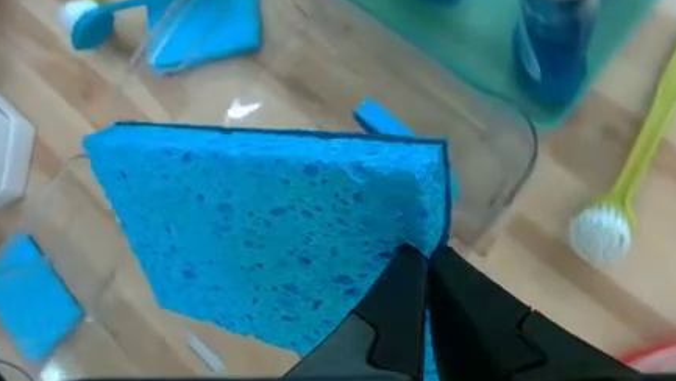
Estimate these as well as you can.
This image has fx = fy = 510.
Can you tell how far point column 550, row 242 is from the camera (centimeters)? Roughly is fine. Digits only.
35
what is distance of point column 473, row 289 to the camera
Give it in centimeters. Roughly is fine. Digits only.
8
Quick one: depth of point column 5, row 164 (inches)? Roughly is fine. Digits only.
20
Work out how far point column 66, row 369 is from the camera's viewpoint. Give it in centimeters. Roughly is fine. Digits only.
48
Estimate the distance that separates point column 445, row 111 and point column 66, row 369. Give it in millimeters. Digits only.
404
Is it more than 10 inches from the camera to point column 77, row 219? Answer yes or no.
Yes
